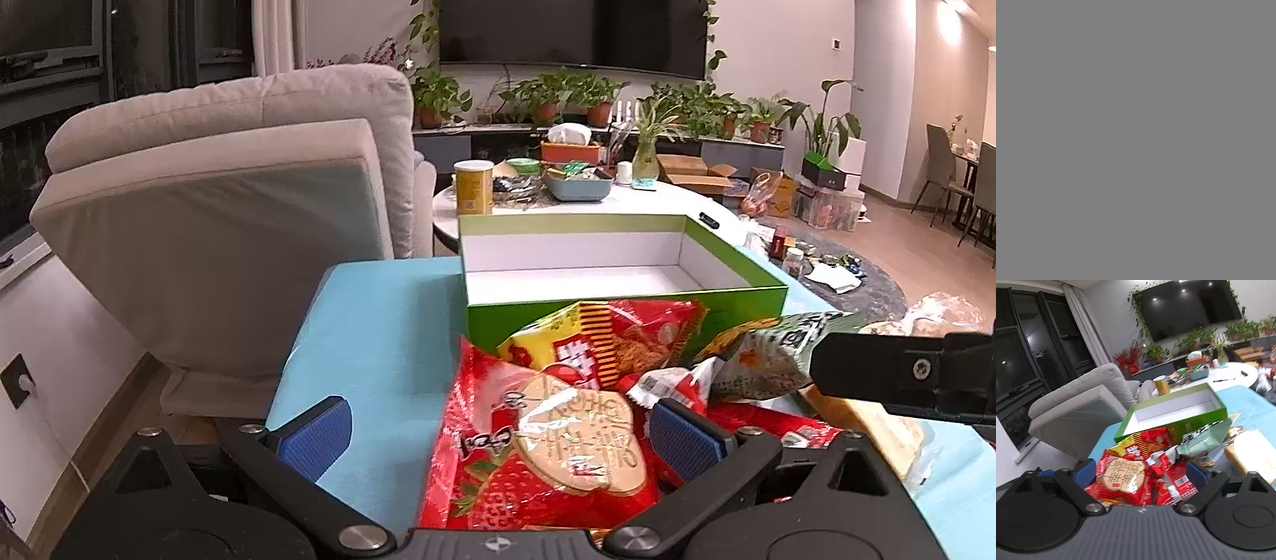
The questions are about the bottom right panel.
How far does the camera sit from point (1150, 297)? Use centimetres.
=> 191.5 centimetres
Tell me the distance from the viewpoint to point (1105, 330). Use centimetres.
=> 229.4 centimetres
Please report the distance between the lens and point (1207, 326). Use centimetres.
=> 197.0 centimetres
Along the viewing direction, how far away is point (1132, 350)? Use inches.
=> 92.0 inches
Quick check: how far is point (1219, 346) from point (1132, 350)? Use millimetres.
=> 1571 millimetres
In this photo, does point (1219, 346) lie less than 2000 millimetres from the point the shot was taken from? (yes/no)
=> yes
